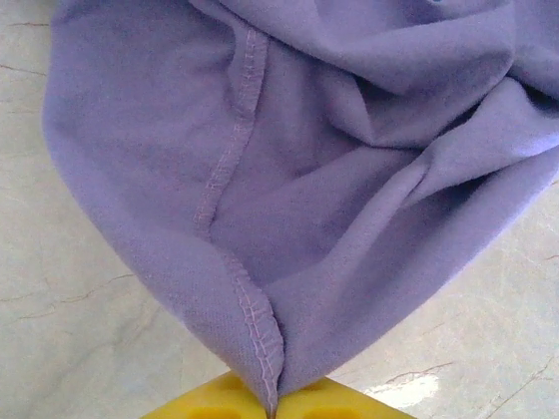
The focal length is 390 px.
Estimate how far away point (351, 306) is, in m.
0.103
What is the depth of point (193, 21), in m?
0.143
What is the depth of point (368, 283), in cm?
11.0
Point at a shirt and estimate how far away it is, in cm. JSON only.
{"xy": [334, 150], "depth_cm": 14.9}
